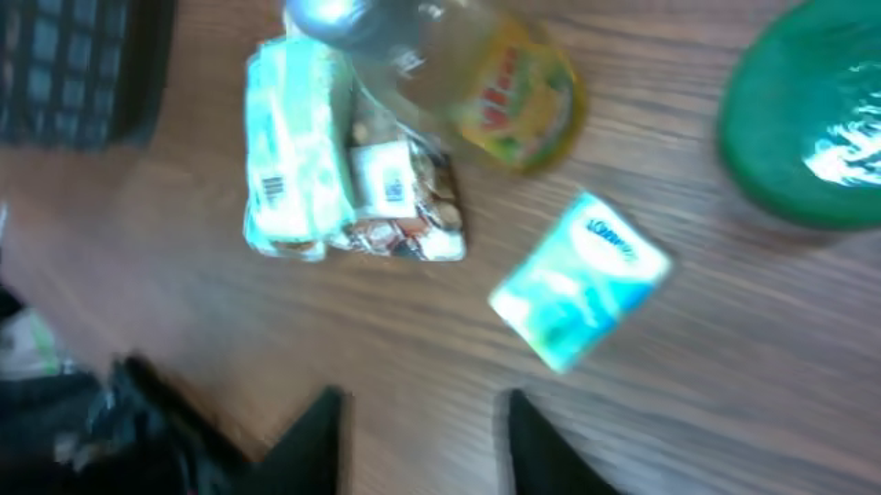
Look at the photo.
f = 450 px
**Question:** Does the teal packet have a width smaller than 2 cm? (Y/N)
**Answer:** N

**Question:** Seen in the photo, is the teal packet positioned left or right of the bag at pixel <331, 164>?
**Answer:** right

**Question:** Given the bag at pixel <331, 164>, is the teal packet down or up from it in the picture?
**Answer:** down

